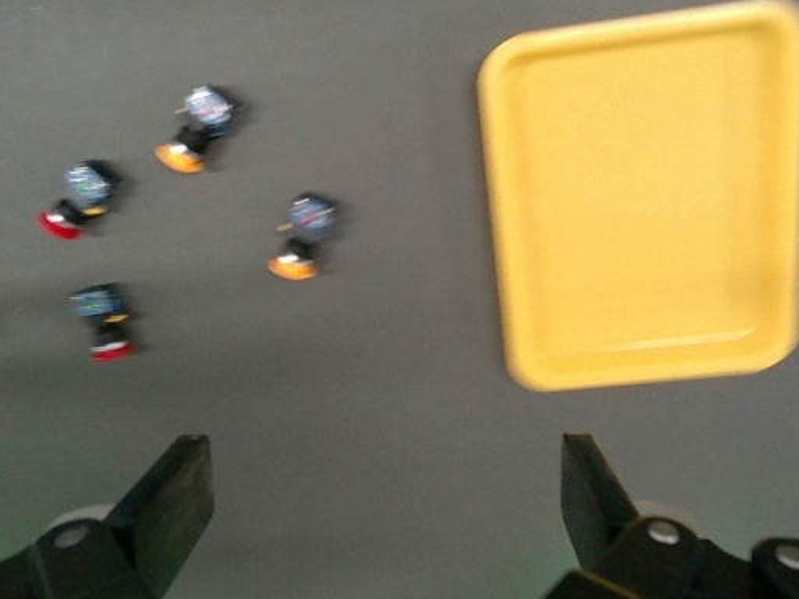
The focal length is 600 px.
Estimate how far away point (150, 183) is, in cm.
59.1
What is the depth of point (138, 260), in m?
0.616
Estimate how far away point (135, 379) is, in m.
0.658
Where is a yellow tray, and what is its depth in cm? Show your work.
Pixel: (646, 138)
Edge pixels: (639, 18), (677, 378)
Size in the image = √((677 - 639)² + (378 - 18)²) = 362 px
Real size ≈ 33.9 cm
Distance = focal length × real size / size in the image = 600 × 33.9 / 362 = 56.2 cm
